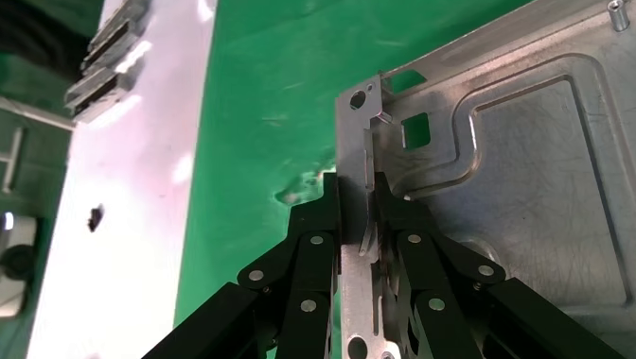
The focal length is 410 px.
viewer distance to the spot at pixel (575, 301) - 13.0 centimetres
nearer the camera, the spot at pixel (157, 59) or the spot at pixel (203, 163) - the spot at pixel (203, 163)
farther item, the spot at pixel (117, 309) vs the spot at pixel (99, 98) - the spot at pixel (99, 98)
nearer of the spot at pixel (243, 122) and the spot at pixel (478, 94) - the spot at pixel (478, 94)
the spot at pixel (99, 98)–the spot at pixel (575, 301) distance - 63.7 centimetres
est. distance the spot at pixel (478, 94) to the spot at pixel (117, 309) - 47.5 centimetres
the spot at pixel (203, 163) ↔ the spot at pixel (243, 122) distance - 3.9 centimetres
